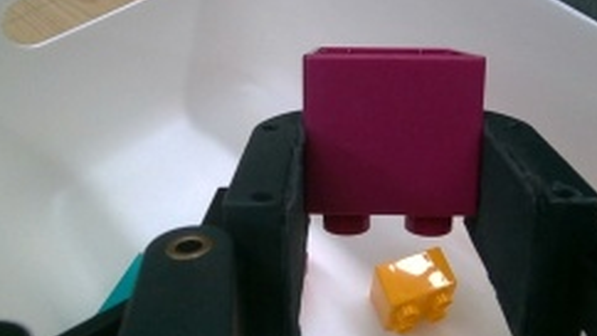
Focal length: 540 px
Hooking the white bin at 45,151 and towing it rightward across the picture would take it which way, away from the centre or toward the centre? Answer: toward the centre
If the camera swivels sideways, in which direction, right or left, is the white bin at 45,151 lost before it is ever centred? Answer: right
